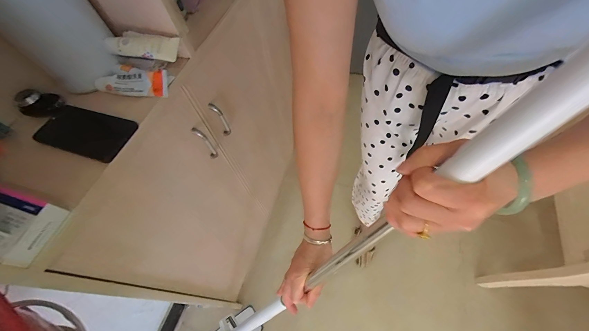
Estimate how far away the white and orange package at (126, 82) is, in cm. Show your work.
Opposite edges: (94, 83), (168, 84)
True span: about 13.1 cm
Apparent span = sqrt((168 - 94)^2 + (84 - 83)^2) = 74 px
Focal length: about 250 px
Distance = focal length * true span / apparent span = 250 * 13.1 / 74 = 44.3 cm
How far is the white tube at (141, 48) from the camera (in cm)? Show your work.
Opposite edges: (104, 42), (178, 49)
True span: about 13.0 cm
Apparent span = sqrt((178 - 104)^2 + (49 - 42)^2) = 74 px
Distance = focal length * true span / apparent span = 250 * 13.0 / 74 = 43.9 cm
